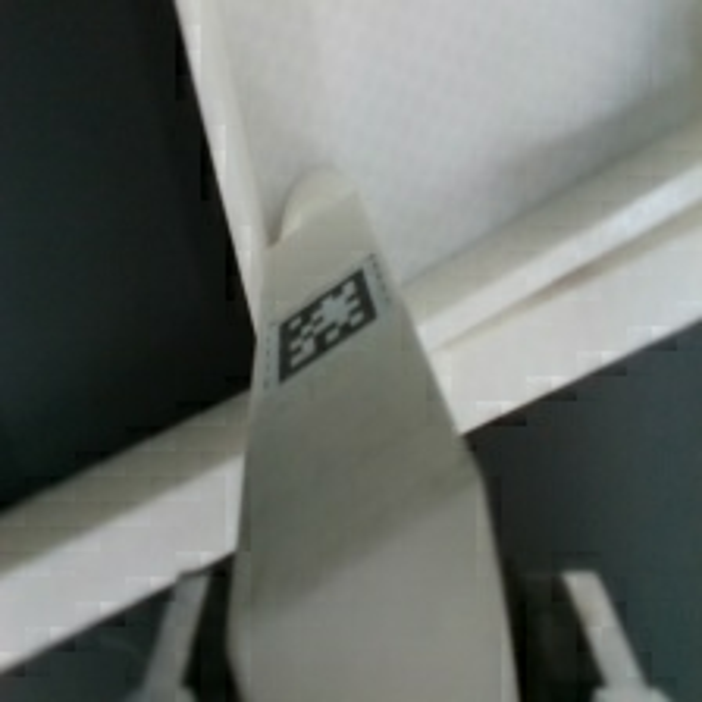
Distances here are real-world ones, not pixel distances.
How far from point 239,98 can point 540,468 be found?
0.510ft

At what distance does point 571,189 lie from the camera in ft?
0.641

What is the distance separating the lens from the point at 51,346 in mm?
190

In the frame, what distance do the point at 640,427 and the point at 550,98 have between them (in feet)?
0.323

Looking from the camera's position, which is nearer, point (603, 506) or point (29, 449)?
point (29, 449)

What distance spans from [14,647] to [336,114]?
166 millimetres

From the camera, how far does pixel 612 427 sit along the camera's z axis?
0.222m

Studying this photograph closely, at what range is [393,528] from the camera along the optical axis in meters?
0.073

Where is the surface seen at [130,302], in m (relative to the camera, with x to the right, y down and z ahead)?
(-0.086, -0.009, 0.189)

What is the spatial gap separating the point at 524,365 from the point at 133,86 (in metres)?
0.150

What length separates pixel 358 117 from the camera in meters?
0.182

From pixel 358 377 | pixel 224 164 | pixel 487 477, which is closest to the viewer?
pixel 358 377

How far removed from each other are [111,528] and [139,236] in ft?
0.197

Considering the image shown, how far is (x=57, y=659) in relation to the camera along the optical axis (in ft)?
0.722

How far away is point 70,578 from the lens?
7.12 inches

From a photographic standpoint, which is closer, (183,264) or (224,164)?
(224,164)

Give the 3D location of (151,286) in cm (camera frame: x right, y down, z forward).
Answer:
(-7.8, -1.3, 18.9)

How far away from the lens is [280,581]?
7.4 centimetres

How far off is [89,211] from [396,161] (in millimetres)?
113

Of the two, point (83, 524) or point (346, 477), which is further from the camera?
point (83, 524)

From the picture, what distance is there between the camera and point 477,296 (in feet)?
0.571

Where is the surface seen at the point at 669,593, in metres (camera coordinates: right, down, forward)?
(0.156, 0.070, 0.247)

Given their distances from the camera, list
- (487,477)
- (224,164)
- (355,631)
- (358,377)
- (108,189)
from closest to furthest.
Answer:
(355,631)
(358,377)
(224,164)
(108,189)
(487,477)
